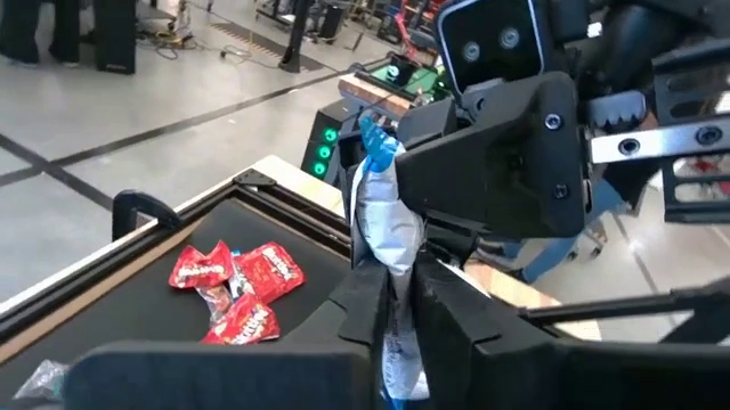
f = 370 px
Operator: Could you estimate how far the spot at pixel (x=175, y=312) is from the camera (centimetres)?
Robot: 44 centimetres
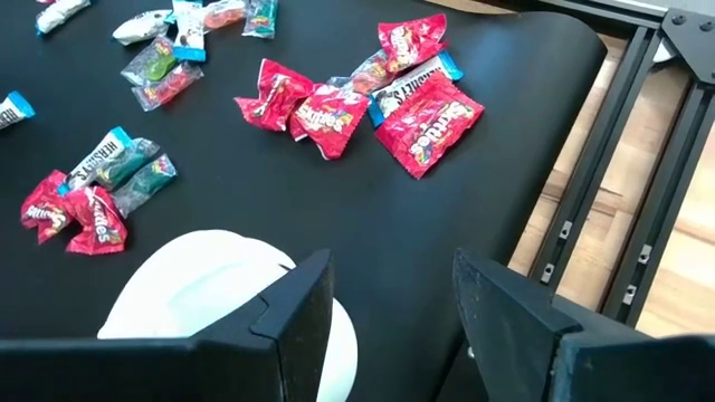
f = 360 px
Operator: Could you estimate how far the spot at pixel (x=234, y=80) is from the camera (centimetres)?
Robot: 40 centimetres
